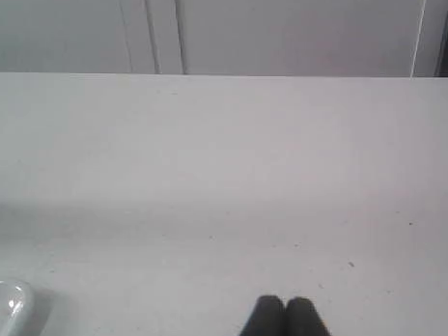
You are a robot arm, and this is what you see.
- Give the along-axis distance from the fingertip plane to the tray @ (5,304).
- 185 mm in the pointing direction.
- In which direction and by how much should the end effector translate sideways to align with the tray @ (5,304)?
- 188 mm to the left to line up with the tray @ (5,304).
